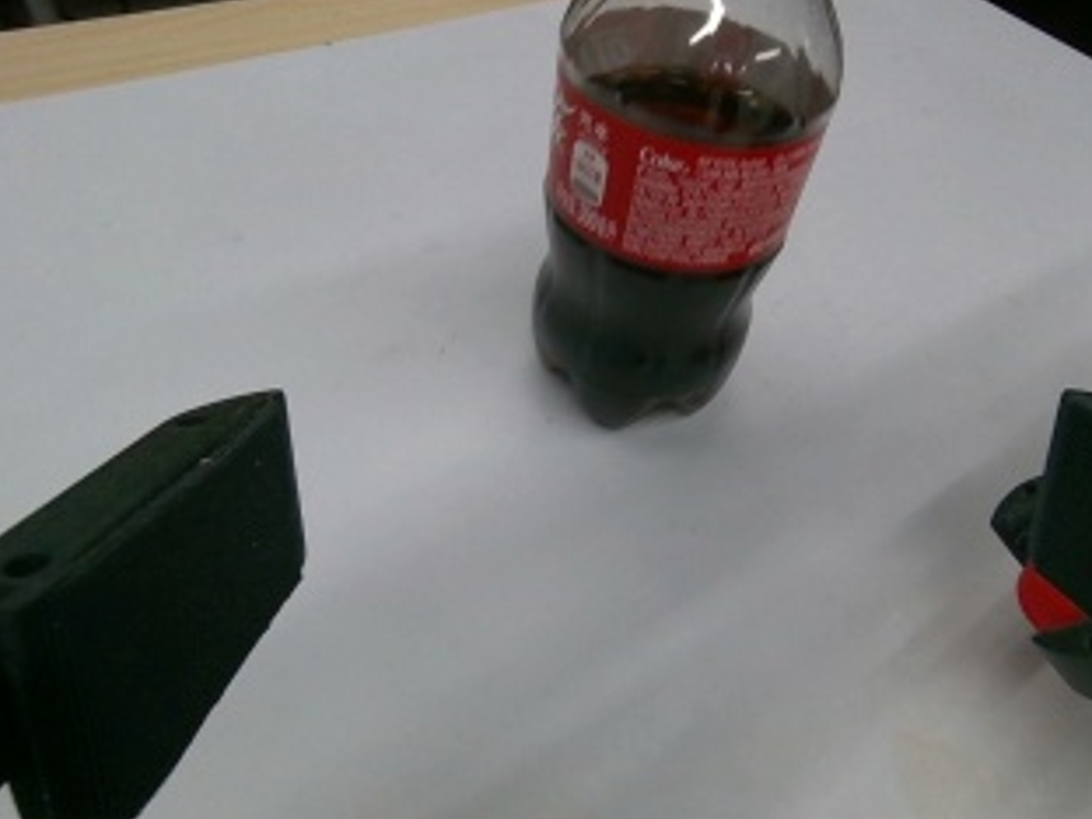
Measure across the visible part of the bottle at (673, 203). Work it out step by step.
Physical size ≈ 5.5 cm
Opposite edges: (549, 192), (789, 215)
Size in pixels = √((789 − 549)² + (215 − 192)²) = 241 px
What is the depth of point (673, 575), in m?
0.20
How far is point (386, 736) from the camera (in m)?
0.16
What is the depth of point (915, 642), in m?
0.20
